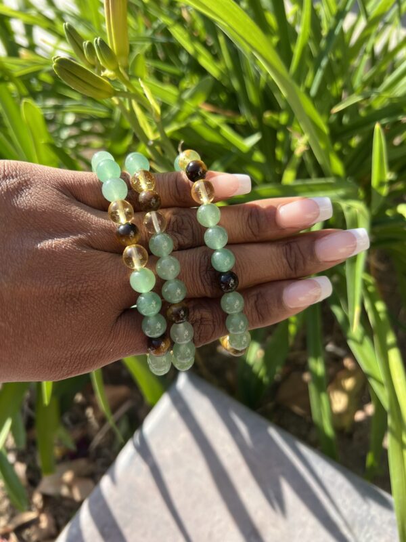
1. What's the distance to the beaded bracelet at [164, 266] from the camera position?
10.0 in.
